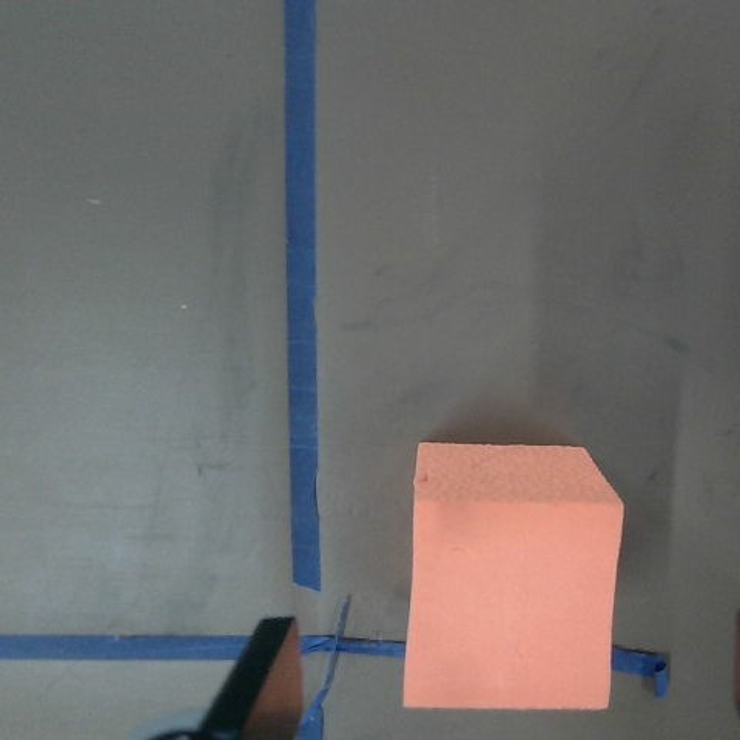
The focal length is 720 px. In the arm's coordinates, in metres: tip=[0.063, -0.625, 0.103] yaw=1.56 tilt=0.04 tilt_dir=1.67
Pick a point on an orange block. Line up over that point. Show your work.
Orange block: pixel (515, 546)
Going straight down, the gripper lands at: (499, 571)
Error right in the picture ≈ 0.004 m
Error up in the picture ≈ 0.007 m
Picture right, in the arm's axes = (cos(yaw), sin(yaw)) = (cos(1.56), sin(1.56)) = (0.011, 1.000)
Picture up, in the arm's axes = (-sin(yaw), cos(yaw)) = (-1.000, 0.011)
Move = error right × picture right + error up × picture up = 0.004 × (0.011, 1.000) + 0.007 × (-1.000, 0.011) = (-0.007, 0.004) m
New position = tip + move = (0.063, -0.625) + (-0.007, 0.004) = (0.056, -0.621) m
Distance to move = √((-0.007)² + 0.004²) = 0.008 m
Lined up already (within 0.02 m)? 0.008 < 0.02, so yes
